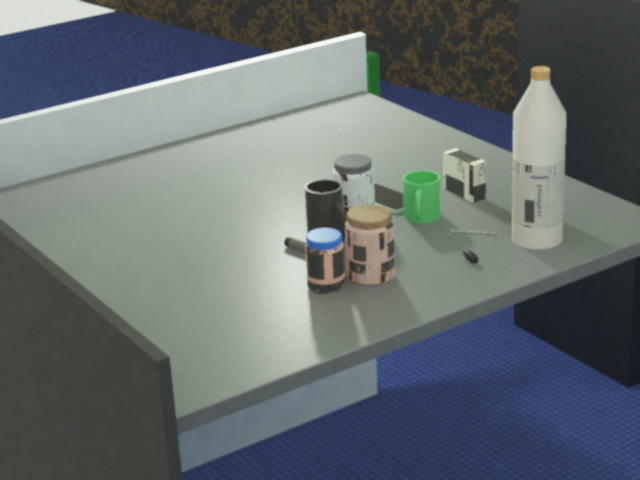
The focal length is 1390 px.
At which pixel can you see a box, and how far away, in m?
[464, 175], 2.604 m

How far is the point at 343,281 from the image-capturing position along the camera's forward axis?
7.540ft

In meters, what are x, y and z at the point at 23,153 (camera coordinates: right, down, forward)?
(-0.593, -0.173, 2.785)

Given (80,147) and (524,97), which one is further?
(80,147)

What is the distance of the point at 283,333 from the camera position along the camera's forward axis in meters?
2.180

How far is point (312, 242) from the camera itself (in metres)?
2.258

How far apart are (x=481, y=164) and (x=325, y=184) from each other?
31.7 centimetres

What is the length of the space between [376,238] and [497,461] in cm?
117.1

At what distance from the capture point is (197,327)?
221.1cm

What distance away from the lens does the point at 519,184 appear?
7.811ft

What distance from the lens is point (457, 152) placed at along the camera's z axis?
2632mm

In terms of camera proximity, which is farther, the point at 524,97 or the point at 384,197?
the point at 384,197

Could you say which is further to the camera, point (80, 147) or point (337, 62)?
point (337, 62)

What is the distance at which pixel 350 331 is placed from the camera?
2175 millimetres

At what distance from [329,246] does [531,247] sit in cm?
38.5

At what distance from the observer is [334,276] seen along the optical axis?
2.277 m

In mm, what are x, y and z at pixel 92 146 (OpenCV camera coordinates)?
(-468, -192, 2867)

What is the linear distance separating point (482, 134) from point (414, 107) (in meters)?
0.405
